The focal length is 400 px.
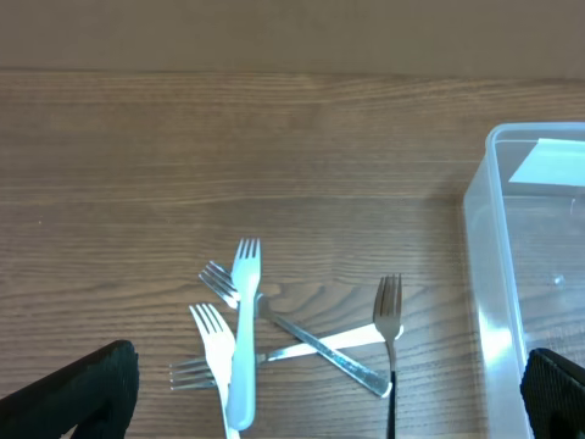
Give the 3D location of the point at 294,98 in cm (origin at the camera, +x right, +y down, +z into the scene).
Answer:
(0.3, -13.9, 45.6)

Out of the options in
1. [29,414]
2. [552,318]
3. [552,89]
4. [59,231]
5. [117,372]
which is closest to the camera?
[29,414]

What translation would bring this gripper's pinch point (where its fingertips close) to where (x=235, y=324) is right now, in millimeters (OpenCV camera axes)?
(-57, 57, 255)

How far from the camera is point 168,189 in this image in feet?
1.364

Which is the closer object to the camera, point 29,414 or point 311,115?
point 29,414

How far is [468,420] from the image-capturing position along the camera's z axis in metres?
0.303

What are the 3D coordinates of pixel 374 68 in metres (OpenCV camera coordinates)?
(0.097, -0.176, 0.456)

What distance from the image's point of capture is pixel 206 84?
47.3cm

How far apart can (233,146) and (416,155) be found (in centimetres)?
19.6

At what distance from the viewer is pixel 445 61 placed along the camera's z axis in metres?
0.436

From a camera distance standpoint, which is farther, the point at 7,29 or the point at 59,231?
the point at 7,29

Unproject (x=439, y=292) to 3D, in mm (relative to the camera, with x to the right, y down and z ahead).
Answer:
(134, 66, 348)

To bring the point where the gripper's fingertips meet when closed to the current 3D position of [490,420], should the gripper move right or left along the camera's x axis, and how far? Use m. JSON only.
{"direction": "right", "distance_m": 0.150}

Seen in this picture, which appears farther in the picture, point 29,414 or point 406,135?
point 406,135

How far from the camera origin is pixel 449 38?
16.06 inches

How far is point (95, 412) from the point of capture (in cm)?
8.5

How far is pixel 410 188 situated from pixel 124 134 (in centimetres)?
31.2

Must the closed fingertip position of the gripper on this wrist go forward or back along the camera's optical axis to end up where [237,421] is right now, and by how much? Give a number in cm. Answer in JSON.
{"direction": "forward", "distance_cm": 21.5}

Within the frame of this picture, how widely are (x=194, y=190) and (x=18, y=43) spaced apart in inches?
10.40

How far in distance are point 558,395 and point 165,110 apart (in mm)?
461

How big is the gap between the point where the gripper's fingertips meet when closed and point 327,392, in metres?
0.251

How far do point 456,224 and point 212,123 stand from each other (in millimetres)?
281

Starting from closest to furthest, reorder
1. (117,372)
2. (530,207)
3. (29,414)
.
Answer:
(29,414), (117,372), (530,207)

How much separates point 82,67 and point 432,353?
496 millimetres

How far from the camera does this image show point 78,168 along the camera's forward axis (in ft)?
1.425

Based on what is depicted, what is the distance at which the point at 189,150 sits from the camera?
43.4cm

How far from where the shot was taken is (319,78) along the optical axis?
466 mm
